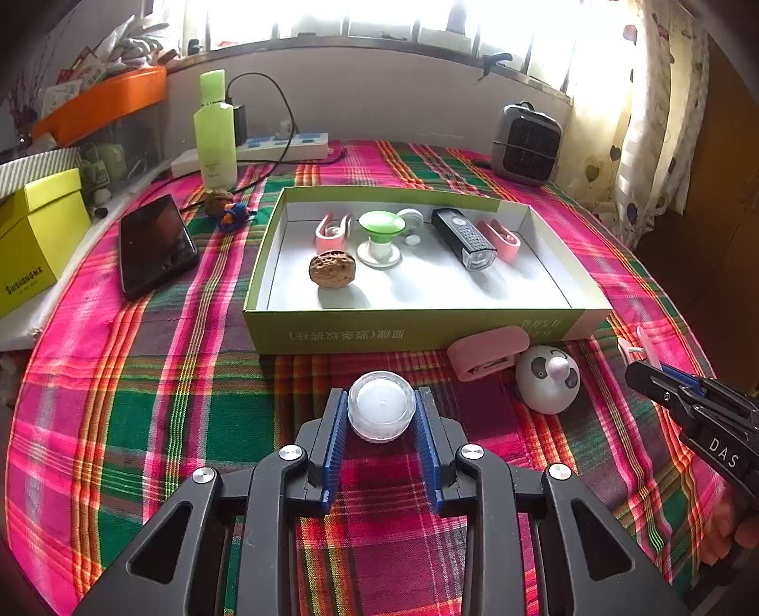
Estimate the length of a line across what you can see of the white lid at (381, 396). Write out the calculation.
True size ≈ 3.0 cm
Endpoints: (381, 371), (381, 443)
Size in the image = 443 - 371 = 72 px
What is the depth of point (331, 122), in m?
0.48
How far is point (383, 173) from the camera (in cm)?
34.9
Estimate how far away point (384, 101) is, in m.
0.47
